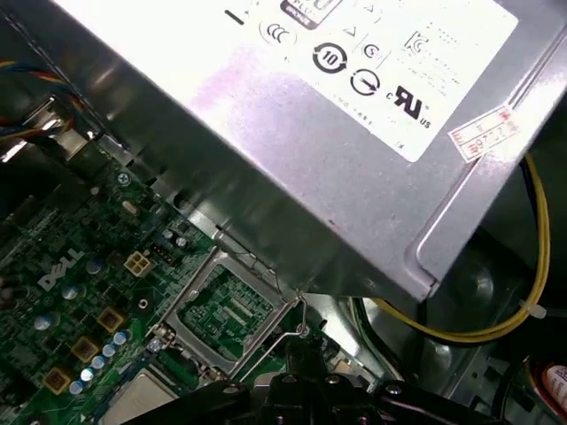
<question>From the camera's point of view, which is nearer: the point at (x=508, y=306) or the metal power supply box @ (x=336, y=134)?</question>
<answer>The metal power supply box @ (x=336, y=134) sits closer.</answer>
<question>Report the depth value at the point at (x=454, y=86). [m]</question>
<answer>Its depth is about 0.069 m.</answer>
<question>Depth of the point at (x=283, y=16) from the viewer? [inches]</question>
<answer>Roughly 2.7 in.</answer>
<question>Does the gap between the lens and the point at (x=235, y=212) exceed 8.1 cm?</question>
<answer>yes</answer>
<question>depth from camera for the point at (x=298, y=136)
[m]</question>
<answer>It's about 0.064 m away.</answer>
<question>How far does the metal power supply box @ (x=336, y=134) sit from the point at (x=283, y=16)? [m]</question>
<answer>Roughly 0.026 m.</answer>
